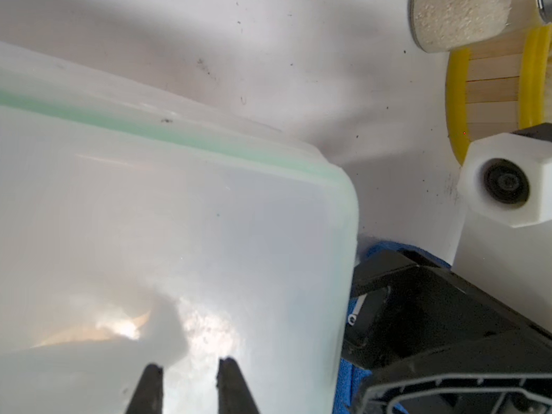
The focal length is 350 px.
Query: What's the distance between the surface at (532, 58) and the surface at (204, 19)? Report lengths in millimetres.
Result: The distance is about 290 mm.
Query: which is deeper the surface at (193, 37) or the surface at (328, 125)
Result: My answer is the surface at (328, 125).
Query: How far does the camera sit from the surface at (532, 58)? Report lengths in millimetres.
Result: Roughly 339 mm from the viewpoint.
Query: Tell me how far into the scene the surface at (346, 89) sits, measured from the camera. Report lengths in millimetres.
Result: Roughly 262 mm.
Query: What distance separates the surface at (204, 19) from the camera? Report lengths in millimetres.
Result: The depth is 167 mm.
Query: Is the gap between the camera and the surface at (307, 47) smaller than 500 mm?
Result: Yes
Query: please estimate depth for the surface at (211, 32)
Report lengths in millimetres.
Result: It's about 171 mm away.
